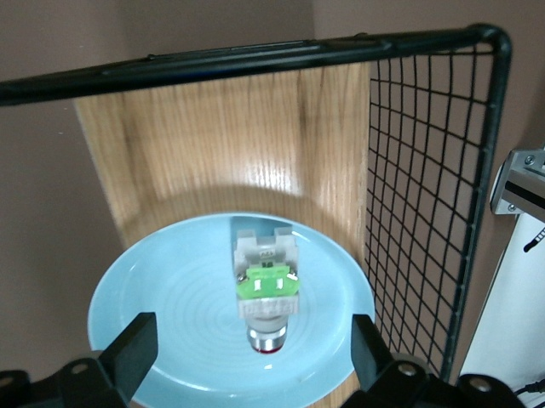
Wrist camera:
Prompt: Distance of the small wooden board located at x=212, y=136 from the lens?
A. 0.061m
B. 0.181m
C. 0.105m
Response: B

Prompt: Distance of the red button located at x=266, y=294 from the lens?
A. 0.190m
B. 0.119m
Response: A

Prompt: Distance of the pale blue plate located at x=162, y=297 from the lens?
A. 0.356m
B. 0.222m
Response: B

